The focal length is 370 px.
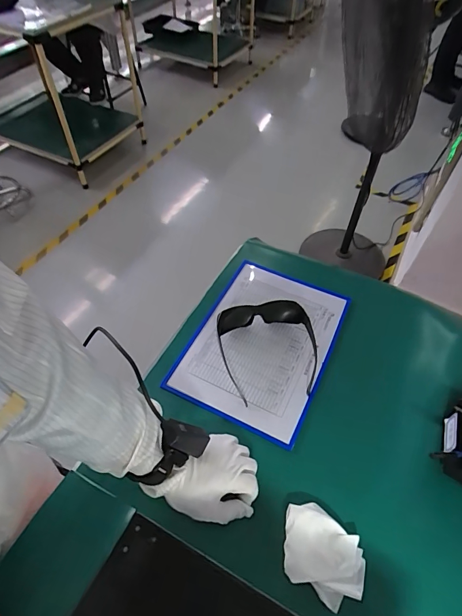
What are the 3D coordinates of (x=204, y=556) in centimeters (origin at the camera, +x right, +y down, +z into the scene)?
(-3.2, 30.7, 46.2)

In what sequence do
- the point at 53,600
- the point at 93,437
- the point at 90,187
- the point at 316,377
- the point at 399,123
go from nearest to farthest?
the point at 93,437, the point at 53,600, the point at 316,377, the point at 399,123, the point at 90,187

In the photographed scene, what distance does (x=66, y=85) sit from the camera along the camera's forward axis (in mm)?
2381

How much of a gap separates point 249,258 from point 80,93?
2.179 m

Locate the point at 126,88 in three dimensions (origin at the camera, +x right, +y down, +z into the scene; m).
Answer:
(-0.648, -1.358, 2.319)

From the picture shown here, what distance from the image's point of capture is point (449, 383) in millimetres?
577

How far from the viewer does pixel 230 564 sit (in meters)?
0.456

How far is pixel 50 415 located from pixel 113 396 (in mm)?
59

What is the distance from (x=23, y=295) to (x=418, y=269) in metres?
1.522

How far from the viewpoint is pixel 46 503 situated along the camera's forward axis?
19.26 inches

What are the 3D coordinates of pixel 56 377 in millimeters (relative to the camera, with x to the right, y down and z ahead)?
(-143, 57, 307)

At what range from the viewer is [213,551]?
46.4 cm

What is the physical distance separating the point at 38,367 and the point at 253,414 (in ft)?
1.131

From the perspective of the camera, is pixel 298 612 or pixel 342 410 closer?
pixel 298 612

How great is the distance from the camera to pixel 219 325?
2.038 feet

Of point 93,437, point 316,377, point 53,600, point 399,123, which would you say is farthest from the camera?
point 399,123

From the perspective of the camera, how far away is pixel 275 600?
0.433 m

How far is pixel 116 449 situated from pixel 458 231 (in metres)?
1.394

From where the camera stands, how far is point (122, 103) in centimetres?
230.7

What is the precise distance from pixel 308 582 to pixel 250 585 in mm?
68

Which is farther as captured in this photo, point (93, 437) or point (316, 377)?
point (316, 377)

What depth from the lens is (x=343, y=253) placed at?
5.750 ft

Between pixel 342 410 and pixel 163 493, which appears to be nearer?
pixel 163 493
